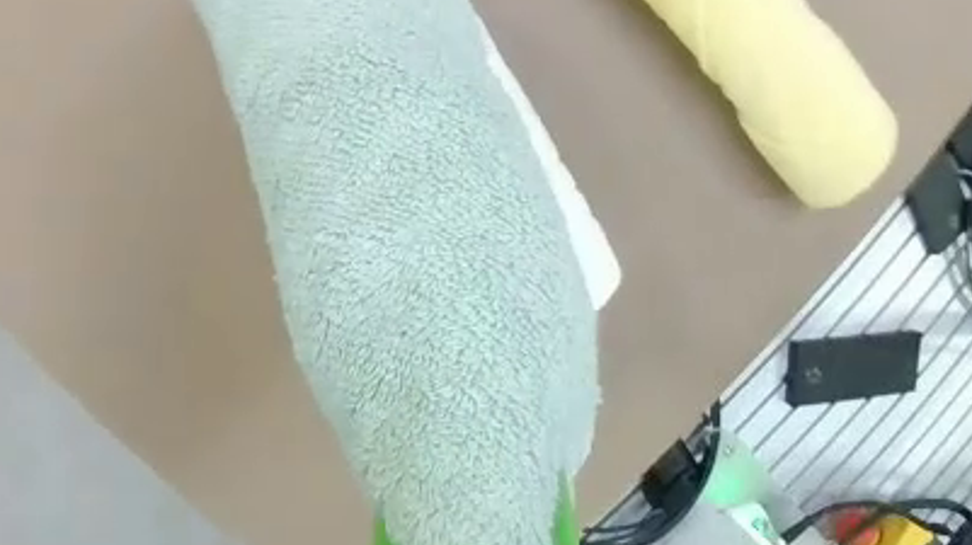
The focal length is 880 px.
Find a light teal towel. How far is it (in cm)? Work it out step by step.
Pixel: (430, 284)
Edge pixels: (292, 333), (571, 250)
Size in pixels = sqrt((571 - 292)**2 + (333 - 250)**2) = 291 px
Actual size ~ 4.9 cm
Distance = focal length * actual size / size in pixels = 880 * 4.9 / 291 = 14.8 cm
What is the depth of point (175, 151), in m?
0.531
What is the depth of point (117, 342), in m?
0.548
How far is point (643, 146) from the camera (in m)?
0.552
